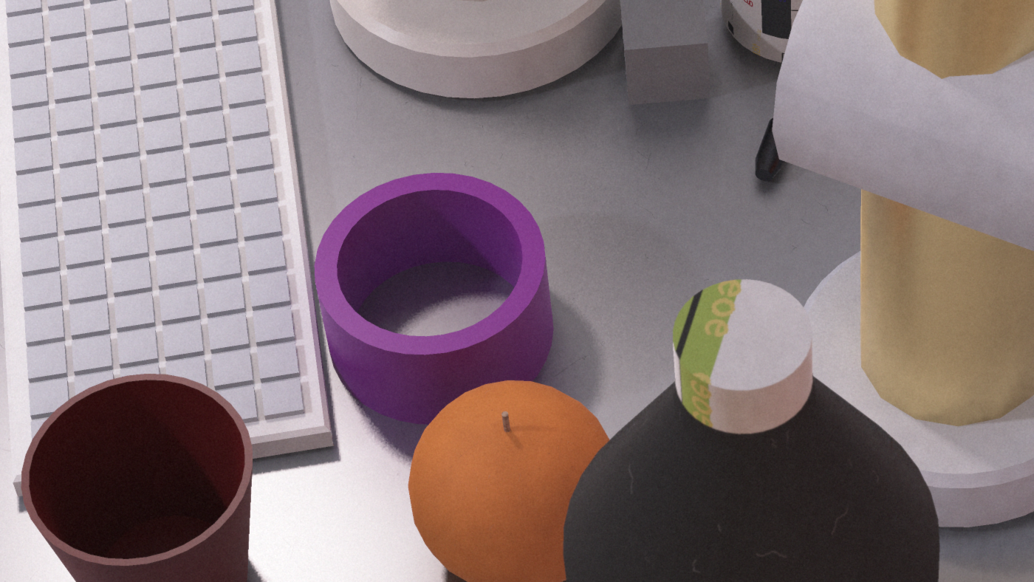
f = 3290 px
the depth at the cup at (143,483)? Report lengths in centimetres. A rough figure will do. Answer in a sentence.
Looking through the camera, the cup at (143,483) is about 131cm away.
the depth at the keyboard at (154,213)? Report lengths in centimetres. A rough figure will do. Answer in a sentence.
Looking through the camera, the keyboard at (154,213) is about 141cm away.
the depth at the spot at pixel (199,334)? Report lengths in centimetres. A rough figure will do. Answer in a sentence.
Looking through the camera, the spot at pixel (199,334) is about 136cm away.
the depth at the spot at pixel (526,370)? Report lengths in centimetres. A rough figure will do. Answer in a sentence.
Looking through the camera, the spot at pixel (526,370) is about 135cm away.
the depth at the spot at pixel (94,350)? Report lengths in centimetres. A rough figure will do. Answer in a sentence.
Looking through the camera, the spot at pixel (94,350) is about 136cm away.
the depth at the spot at pixel (956,315)? Report lengths in centimetres. A rough figure will do. Answer in a sentence.
Looking through the camera, the spot at pixel (956,315) is about 123cm away.
Depth estimate for the spot at pixel (168,29), please. Report lengths in centimetres. A rough figure will do. Answer in a sentence.
Seen from the camera, the spot at pixel (168,29) lies at a depth of 147cm.
